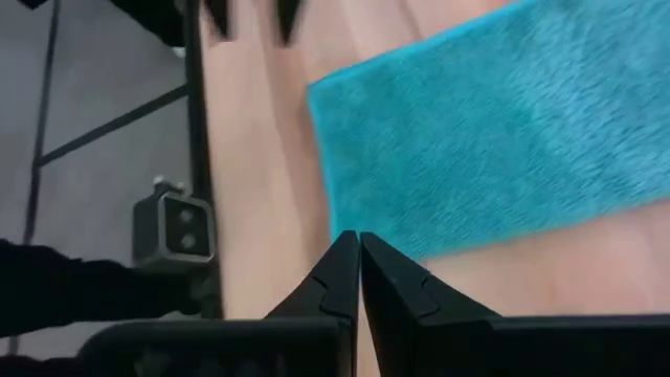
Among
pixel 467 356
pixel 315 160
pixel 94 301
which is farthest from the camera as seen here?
pixel 94 301

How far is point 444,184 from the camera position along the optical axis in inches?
7.97

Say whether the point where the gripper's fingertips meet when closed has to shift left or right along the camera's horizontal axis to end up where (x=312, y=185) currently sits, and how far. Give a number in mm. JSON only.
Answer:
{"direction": "left", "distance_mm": 25}

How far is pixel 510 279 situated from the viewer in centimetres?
17.9

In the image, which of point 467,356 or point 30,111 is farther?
point 30,111

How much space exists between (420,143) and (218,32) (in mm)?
160

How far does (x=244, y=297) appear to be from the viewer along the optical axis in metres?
0.230

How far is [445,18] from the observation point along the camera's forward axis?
0.240 metres

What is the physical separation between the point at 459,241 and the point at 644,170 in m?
0.099

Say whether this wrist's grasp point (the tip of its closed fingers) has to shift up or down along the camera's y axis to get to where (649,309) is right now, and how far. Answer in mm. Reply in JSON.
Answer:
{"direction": "down", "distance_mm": 38}

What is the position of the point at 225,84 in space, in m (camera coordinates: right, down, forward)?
(-0.095, -0.091, 0.298)

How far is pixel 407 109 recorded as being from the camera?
0.226 metres

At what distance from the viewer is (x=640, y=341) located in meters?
0.034

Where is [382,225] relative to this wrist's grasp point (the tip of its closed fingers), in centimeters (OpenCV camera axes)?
(2.0, 0.4, 9.9)

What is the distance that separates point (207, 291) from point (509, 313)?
0.191 m

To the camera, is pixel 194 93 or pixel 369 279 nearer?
pixel 369 279

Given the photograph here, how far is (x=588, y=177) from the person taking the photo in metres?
0.179

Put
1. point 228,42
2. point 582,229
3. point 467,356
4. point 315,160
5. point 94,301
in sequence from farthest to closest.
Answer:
point 94,301 → point 228,42 → point 315,160 → point 582,229 → point 467,356

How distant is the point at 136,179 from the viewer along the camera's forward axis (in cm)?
147.9

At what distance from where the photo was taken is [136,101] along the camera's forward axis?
5.427 feet

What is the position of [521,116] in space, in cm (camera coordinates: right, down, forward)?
(11.2, -4.3, 20.1)

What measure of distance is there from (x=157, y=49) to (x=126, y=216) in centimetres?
87.9

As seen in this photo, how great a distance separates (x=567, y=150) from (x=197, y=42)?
1.057ft

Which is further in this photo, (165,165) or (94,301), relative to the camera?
(165,165)

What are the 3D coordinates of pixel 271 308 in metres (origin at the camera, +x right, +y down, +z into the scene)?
(-0.040, 0.078, 0.221)

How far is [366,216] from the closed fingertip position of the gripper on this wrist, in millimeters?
105

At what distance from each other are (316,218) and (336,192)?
0.073 feet
